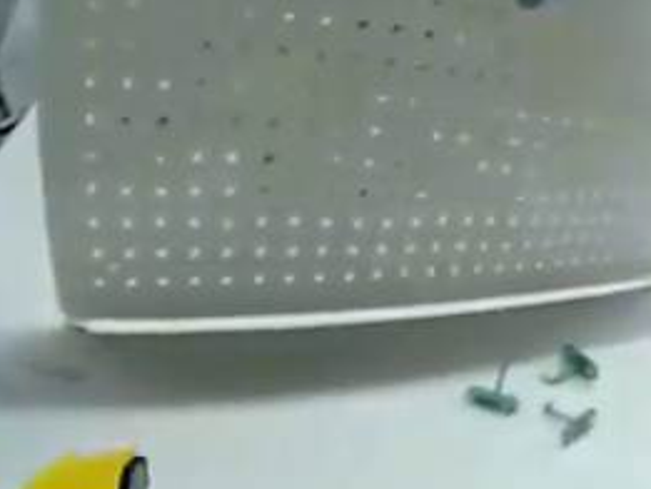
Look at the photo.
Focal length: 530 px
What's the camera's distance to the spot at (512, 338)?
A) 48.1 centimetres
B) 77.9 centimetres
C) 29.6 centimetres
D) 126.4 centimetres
A
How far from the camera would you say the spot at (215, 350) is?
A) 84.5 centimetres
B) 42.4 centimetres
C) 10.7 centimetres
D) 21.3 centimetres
B
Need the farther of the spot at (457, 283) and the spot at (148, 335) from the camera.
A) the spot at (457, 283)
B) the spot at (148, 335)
A
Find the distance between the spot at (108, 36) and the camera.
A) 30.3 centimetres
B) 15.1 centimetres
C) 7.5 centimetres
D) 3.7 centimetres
A
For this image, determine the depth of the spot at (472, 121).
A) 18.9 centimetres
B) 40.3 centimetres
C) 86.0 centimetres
B
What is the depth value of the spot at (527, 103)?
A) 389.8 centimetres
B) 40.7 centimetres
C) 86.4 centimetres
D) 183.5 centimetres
B
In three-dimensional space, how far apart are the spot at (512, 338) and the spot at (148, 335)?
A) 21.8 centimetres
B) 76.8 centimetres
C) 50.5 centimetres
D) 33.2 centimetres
D
